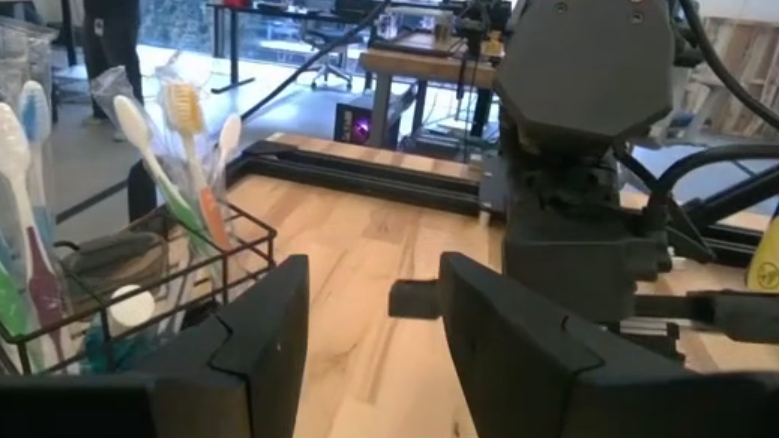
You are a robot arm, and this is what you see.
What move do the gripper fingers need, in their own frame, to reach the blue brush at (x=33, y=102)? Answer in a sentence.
It's 0.159 m left, 0.011 m up and 0.140 m forward.
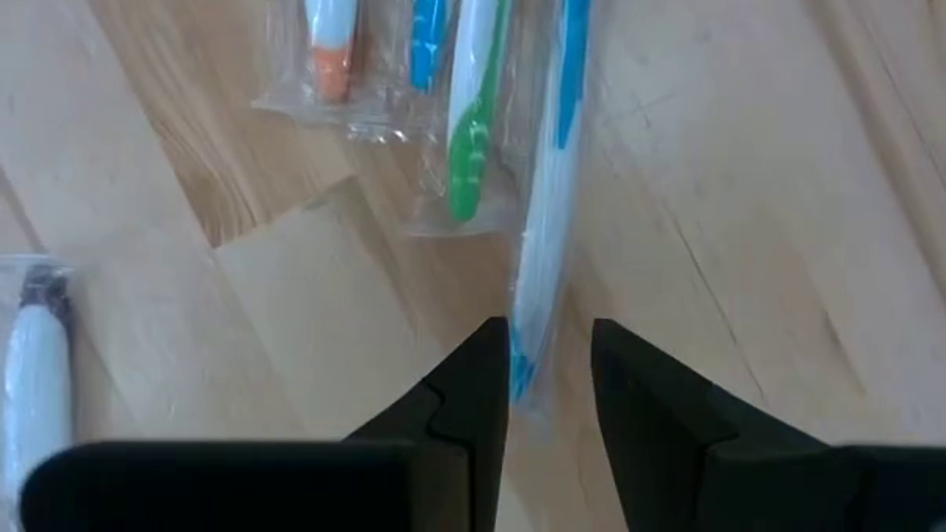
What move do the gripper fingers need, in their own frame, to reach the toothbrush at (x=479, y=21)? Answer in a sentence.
It's 0.016 m left, 0.064 m up and 0.027 m forward.
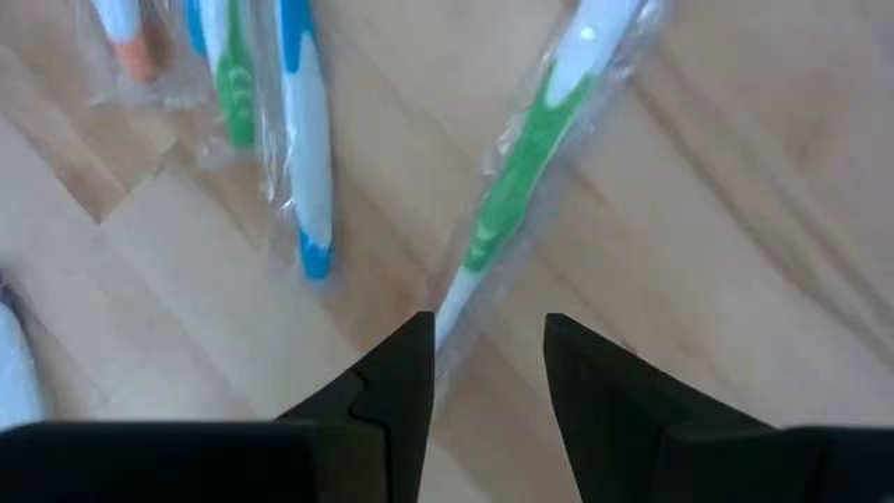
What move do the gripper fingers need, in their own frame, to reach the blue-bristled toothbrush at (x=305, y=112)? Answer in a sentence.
It's 0.051 m left, 0.048 m up and 0.038 m forward.
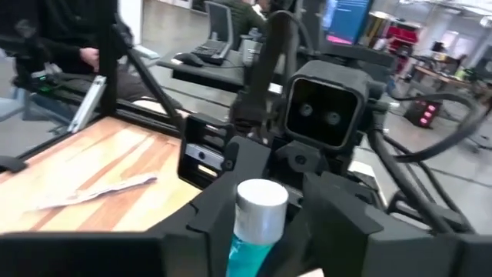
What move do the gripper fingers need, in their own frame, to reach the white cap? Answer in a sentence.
It's 0.004 m left, 0.003 m down and 0.005 m back.
